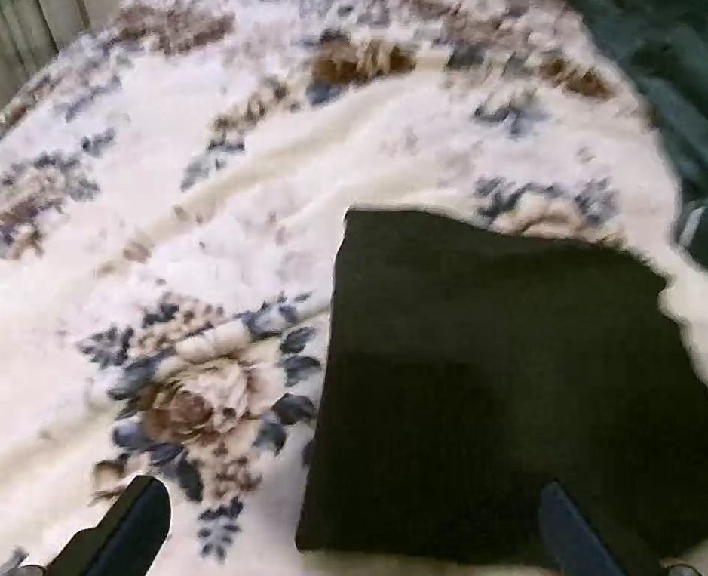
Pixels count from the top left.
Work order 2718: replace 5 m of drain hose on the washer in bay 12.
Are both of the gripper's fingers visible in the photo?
Yes, both fingers can be seen along the bottom edge.
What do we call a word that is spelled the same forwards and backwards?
A word spelled the same in both directions is called a palindrome.
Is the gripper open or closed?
It is open.
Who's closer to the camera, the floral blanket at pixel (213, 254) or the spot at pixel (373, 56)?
floral blanket at pixel (213, 254)
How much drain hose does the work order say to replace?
5 m
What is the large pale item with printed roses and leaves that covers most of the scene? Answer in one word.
Blanket
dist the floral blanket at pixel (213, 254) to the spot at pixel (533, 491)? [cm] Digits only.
29.9
